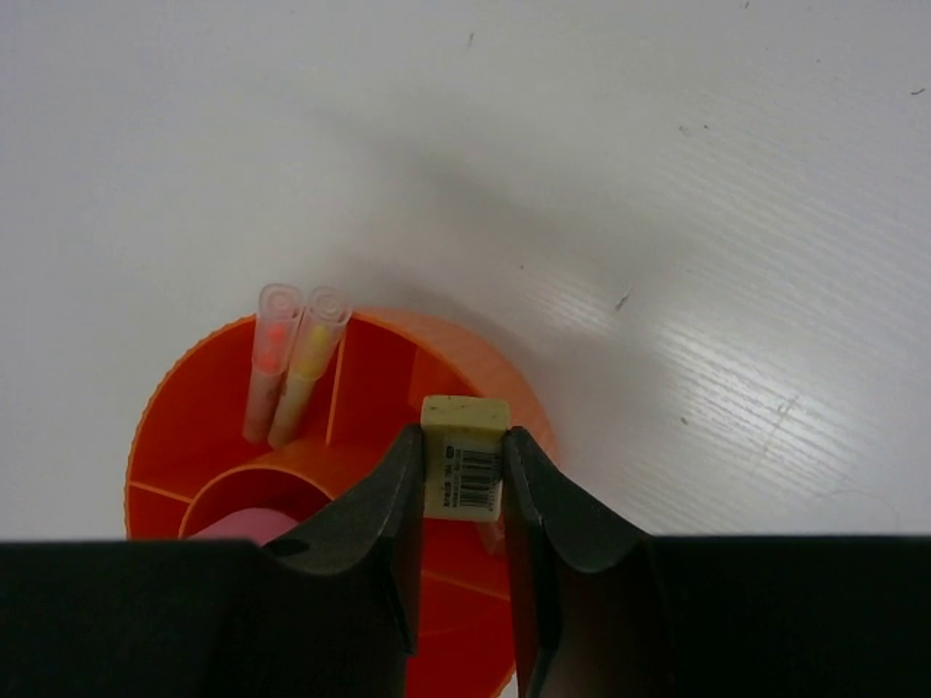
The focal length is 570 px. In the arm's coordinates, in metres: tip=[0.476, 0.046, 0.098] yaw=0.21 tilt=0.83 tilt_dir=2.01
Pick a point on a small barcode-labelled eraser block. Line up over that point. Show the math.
Small barcode-labelled eraser block: at (463, 428)
Spot straight below the gripper: (465, 439)
Error right in the image ≈ 0.002 m
Error up in the image ≈ 0.005 m
Image right, in the arm's axes = (cos(yaw), sin(yaw)) = (cos(0.21), sin(0.21)) = (0.978, 0.208)
Image up, in the arm's axes = (-sin(yaw), cos(yaw)) = (-0.208, 0.978)
Move = error right × image right + error up × image up = 0.002 × (0.978, 0.208) + 0.005 × (-0.208, 0.978) = (0.001, 0.005) m
Target = tip + move = (0.476, 0.046) + (0.001, 0.005) = (0.477, 0.051) m
Length of the move = √(0.001² + 0.005²) = 0.005 m
Lined up before moving (within 0.02 m)? 0.005 < 0.02, so yes
